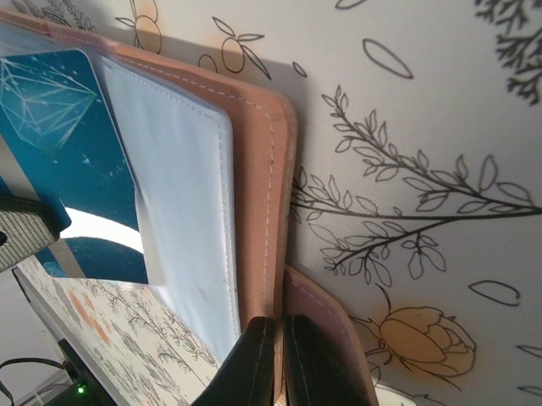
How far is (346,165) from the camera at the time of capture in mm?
64

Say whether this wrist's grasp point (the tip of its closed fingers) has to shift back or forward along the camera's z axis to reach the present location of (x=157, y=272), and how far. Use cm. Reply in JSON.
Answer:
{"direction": "forward", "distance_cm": 3.9}

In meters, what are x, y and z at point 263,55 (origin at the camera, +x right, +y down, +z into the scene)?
(-0.001, -0.027, 0.067)

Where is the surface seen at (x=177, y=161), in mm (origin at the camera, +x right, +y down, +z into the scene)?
(-23, -10, 88)

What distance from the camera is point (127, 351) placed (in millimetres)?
265

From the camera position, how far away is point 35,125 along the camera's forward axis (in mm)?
108

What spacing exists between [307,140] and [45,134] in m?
0.085

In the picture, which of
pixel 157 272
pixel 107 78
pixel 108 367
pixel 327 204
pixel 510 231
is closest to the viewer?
pixel 510 231

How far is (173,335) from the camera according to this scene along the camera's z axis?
173 mm

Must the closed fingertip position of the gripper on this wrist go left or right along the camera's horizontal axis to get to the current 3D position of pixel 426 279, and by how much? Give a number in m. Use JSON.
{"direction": "right", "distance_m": 0.023}

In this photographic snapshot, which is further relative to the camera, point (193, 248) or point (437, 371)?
point (193, 248)

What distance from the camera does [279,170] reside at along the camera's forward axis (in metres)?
0.070

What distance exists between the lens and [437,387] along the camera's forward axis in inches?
2.80

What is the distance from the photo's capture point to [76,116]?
10.5 cm

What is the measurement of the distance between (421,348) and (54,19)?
0.144m

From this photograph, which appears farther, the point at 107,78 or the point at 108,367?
the point at 108,367

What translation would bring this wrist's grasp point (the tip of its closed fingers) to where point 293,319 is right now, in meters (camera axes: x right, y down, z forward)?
(0.002, -0.007, -0.007)

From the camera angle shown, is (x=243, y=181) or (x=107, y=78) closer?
(x=243, y=181)

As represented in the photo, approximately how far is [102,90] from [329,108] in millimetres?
72

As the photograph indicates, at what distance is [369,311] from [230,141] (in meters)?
0.045

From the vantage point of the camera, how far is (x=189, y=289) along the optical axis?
0.393 feet

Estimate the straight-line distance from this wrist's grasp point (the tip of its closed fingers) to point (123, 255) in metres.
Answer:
0.071

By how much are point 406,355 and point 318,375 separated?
0.90 inches

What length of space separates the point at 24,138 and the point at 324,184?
96 mm

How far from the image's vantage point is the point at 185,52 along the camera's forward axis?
8.2cm

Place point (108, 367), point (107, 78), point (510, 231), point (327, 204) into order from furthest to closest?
1. point (108, 367)
2. point (107, 78)
3. point (327, 204)
4. point (510, 231)

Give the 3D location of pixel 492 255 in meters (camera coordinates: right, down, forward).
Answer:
(0.033, 0.008, 0.053)
